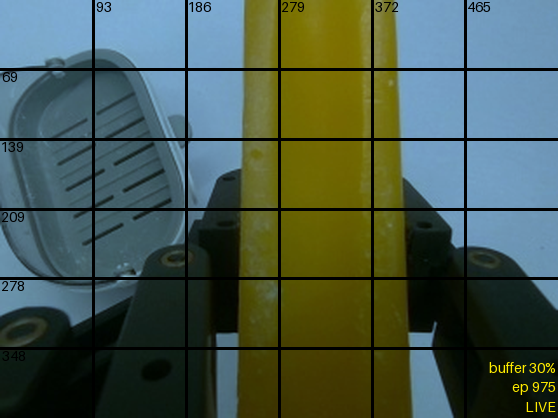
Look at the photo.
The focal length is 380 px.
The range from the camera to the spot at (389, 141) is 7.3 centimetres.
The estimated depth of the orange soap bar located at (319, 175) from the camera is 7.1 centimetres.
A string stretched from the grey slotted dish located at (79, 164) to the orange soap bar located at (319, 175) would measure 18.1 centimetres.
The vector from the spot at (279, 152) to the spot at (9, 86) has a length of 19.4 centimetres.
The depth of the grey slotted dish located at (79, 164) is 20.9 centimetres.
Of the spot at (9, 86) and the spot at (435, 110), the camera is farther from the spot at (435, 110).
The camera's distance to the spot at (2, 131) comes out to 19.9 centimetres.
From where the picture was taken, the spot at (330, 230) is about 7.0 centimetres away.
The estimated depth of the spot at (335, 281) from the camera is 6.9 centimetres.
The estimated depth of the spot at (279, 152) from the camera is 7.2 centimetres.
